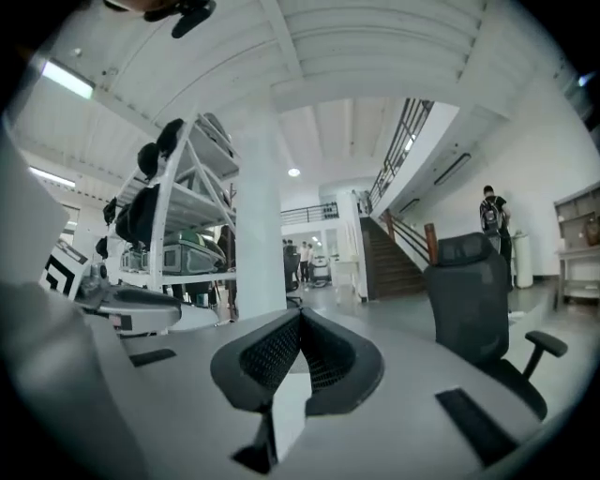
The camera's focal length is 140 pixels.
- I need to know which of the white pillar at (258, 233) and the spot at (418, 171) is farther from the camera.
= spot at (418, 171)
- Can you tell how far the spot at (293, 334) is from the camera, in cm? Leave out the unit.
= 9.0
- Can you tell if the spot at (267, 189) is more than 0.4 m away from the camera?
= Yes.
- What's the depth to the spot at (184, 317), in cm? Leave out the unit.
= 51.0
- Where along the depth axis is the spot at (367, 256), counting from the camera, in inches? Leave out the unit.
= 97.7
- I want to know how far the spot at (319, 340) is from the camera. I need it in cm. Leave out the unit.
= 8.1
